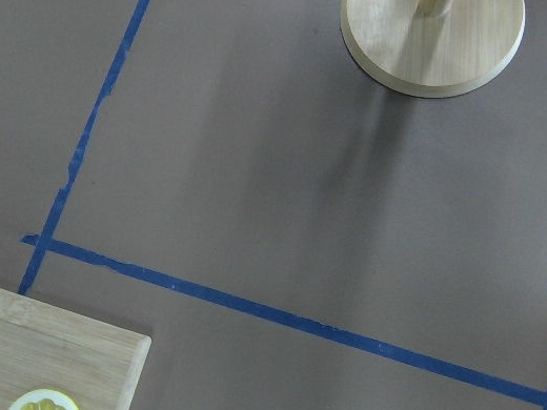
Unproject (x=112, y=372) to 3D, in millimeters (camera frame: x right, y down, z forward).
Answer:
(-116, 121, 356)

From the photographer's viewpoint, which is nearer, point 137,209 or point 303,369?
point 303,369

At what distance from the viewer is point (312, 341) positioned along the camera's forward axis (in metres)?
0.361

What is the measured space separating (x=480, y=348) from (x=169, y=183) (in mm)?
268

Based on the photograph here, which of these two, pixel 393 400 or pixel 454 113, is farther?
pixel 454 113

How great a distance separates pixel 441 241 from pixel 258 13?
24.6cm

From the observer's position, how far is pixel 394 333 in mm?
356

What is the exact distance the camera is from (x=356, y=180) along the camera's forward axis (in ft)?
1.256

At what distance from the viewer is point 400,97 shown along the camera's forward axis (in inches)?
15.50

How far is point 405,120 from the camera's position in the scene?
0.389 metres

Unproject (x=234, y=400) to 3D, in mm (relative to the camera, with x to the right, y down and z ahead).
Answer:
(-29, 143, 358)

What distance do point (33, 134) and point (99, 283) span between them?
141 millimetres

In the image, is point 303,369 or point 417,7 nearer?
point 303,369

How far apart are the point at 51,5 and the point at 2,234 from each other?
0.207m

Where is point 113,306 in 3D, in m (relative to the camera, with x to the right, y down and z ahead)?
(-0.123, 0.078, 0.380)

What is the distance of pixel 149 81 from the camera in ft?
1.368

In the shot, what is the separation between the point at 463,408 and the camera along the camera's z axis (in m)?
0.341

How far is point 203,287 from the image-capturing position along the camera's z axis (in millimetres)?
376

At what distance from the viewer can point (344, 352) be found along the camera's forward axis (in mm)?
357

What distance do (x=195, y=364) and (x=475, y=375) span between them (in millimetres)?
205

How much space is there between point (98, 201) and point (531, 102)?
0.358 metres

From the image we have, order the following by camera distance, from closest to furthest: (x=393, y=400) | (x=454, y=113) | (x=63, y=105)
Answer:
(x=393, y=400) < (x=454, y=113) < (x=63, y=105)

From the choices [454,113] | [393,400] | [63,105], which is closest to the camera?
[393,400]
